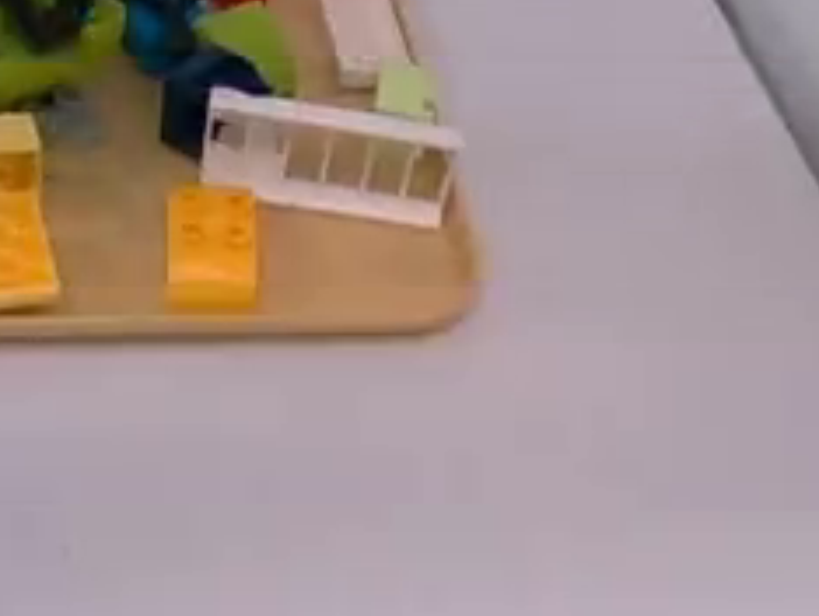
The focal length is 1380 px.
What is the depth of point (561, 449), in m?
0.499
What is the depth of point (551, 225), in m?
0.573
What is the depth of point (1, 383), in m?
0.462
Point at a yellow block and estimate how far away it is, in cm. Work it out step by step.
Position in the image: (215, 222)
Opposite edges: (169, 248), (257, 248)
Span in the image = 257 - 169 = 88 px
Real span ≈ 3.1 cm
Depth = focal length · real span / span in the image = 1380 · 3.1 / 88 = 48.6 cm
